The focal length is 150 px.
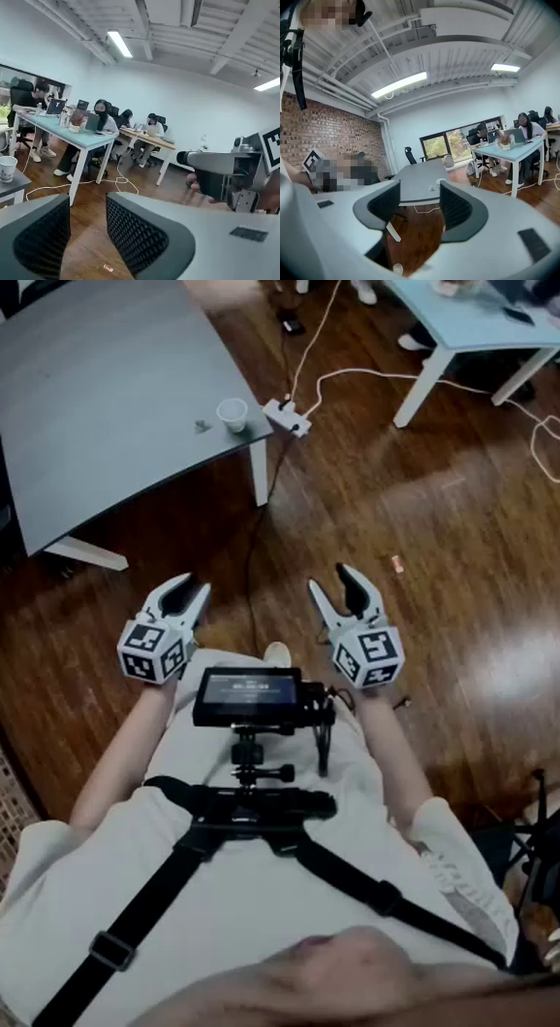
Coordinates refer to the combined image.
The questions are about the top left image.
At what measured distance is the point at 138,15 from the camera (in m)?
1.86

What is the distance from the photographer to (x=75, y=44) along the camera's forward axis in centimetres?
298.7

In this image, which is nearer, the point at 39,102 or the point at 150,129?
the point at 39,102

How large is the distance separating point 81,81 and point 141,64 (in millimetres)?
1831

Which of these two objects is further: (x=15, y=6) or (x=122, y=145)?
(x=122, y=145)

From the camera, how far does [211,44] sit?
275.9 cm

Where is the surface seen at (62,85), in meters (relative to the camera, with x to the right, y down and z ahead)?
(-1.997, -1.449, 3.314)

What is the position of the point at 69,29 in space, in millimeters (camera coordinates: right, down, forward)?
(-1211, -2129, 2084)

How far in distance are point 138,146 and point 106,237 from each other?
234.1 centimetres

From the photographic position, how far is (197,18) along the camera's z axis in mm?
1715

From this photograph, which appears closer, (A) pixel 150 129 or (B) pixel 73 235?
(B) pixel 73 235

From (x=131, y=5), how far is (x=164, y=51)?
2373 mm

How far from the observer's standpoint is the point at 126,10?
2084 millimetres

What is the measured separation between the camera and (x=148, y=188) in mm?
2481

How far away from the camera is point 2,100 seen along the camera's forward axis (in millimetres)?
1847

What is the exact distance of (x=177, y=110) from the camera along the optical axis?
155.85 inches

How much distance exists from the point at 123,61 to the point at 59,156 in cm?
332.6

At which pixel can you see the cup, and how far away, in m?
(6, 169), 0.378 m
